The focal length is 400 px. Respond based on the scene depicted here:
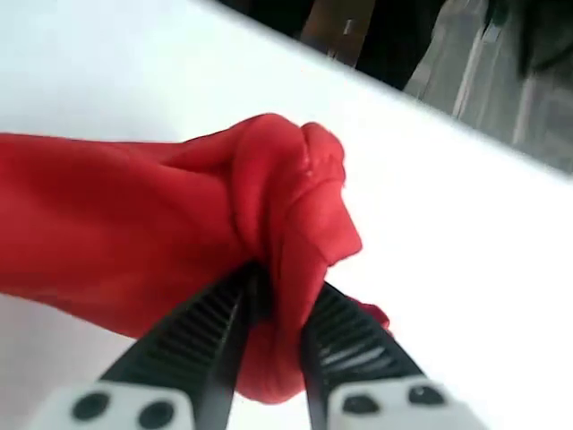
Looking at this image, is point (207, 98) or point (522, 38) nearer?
point (207, 98)

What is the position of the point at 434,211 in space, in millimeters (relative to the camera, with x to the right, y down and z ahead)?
(138, -3, 402)

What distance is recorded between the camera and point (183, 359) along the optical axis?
0.089m

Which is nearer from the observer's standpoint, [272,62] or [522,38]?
[272,62]

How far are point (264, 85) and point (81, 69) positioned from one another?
6.70 inches

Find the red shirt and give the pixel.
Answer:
(179, 215)

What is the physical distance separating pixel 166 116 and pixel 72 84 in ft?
0.285

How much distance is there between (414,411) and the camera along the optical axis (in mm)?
73

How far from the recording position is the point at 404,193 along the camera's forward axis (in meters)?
0.402

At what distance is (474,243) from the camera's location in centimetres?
40.0

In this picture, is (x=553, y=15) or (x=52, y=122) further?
(x=553, y=15)

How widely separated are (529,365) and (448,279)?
105 millimetres

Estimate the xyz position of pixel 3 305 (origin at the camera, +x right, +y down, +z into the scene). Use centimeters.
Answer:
(-21.9, 6.8, 30.1)

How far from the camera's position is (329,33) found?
1.336 meters

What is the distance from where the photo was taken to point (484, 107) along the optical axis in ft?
4.458

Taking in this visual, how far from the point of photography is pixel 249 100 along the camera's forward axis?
1.314 ft

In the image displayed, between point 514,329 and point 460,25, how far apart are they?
1.386 meters

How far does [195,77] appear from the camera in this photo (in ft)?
1.300
